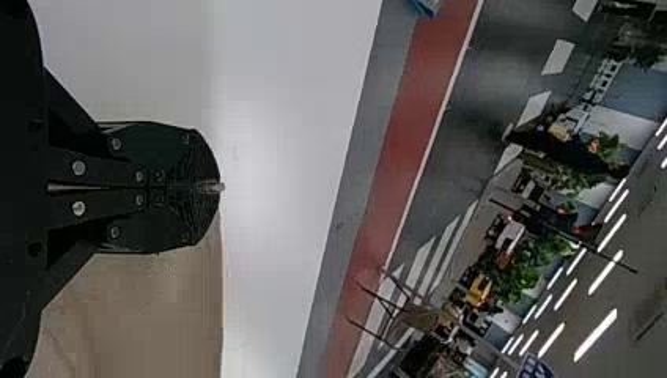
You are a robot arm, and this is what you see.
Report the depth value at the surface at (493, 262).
10.12m
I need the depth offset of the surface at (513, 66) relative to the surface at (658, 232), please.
-1.69m
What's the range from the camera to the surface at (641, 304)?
4.80m
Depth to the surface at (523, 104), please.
5.51m
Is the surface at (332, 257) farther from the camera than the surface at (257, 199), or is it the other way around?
the surface at (332, 257)
